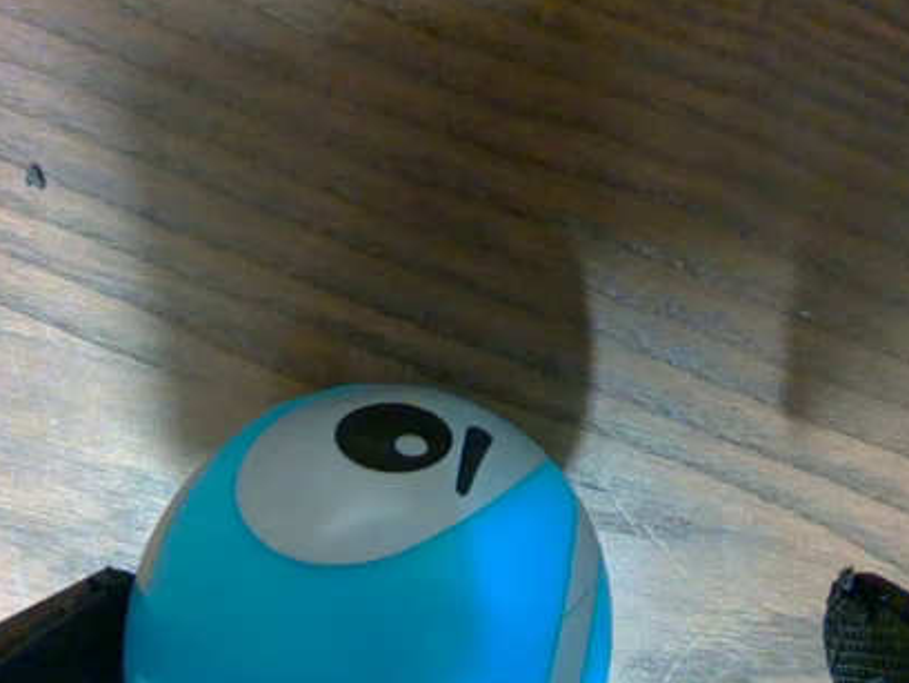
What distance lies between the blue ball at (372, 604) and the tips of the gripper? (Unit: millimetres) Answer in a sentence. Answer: The gap from the gripper tips to the blue ball at (372, 604) is around 30 millimetres.
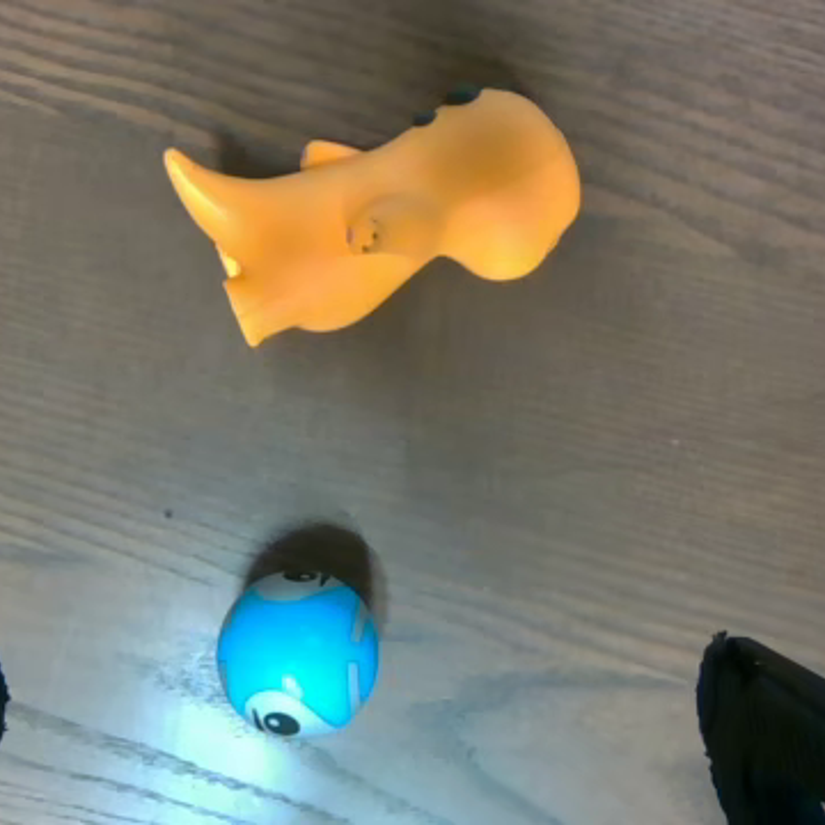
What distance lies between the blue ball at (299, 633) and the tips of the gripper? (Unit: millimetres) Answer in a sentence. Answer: The gap from the gripper tips to the blue ball at (299, 633) is around 163 millimetres.
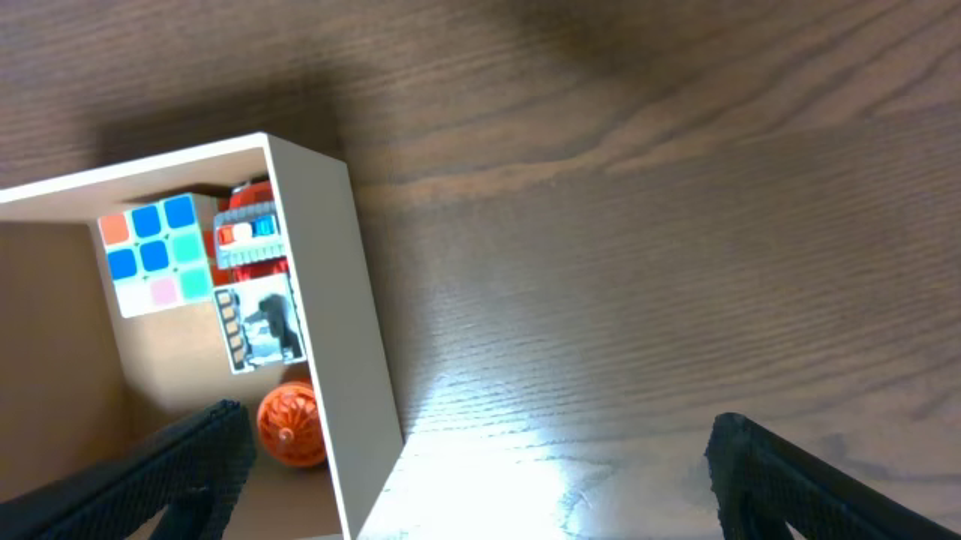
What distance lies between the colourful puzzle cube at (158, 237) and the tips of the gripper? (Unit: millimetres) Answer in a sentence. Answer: The gap from the gripper tips to the colourful puzzle cube at (158, 237) is around 239 millimetres.
